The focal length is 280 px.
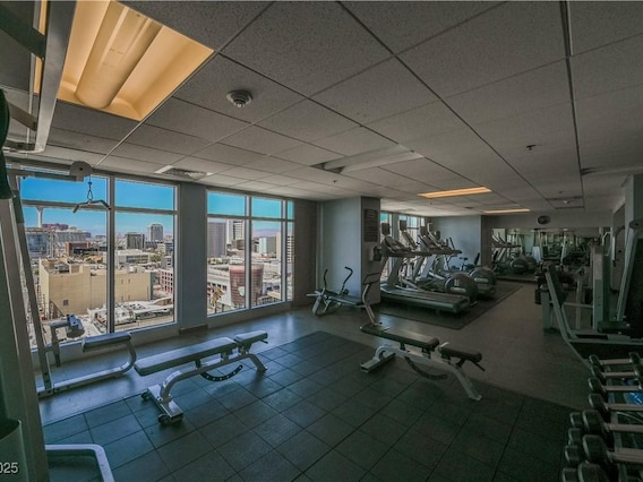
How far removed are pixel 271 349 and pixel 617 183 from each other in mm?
6295

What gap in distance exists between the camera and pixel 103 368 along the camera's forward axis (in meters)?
3.46

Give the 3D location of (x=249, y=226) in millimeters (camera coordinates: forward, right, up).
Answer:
(5771, -1495, 291)

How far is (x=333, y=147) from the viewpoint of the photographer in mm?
2923

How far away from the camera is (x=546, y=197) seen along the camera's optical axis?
660cm

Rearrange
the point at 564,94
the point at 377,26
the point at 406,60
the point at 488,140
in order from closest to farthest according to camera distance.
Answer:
the point at 377,26 < the point at 406,60 < the point at 564,94 < the point at 488,140

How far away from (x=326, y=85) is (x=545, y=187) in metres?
5.41

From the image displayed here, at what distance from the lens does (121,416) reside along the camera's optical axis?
2518 mm

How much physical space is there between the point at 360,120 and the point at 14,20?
1907 millimetres

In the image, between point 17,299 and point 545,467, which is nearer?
point 17,299

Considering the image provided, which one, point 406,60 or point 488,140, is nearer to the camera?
point 406,60

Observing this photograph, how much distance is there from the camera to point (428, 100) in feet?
6.35

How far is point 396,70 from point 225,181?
12.2 feet

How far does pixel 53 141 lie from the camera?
2.68 meters

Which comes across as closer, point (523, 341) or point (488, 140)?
point (488, 140)

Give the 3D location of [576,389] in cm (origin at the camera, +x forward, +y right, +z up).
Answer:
(298, 266, -156)

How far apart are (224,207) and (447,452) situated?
4.88 meters

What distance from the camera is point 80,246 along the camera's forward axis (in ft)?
12.7

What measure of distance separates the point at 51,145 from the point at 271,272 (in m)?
4.24

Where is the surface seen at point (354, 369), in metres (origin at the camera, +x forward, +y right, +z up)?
(3.43, 0.40, -1.57)

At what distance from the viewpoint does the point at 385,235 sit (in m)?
6.03

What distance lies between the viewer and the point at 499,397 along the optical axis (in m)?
2.83

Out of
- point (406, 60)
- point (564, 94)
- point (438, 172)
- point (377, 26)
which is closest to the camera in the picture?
point (377, 26)
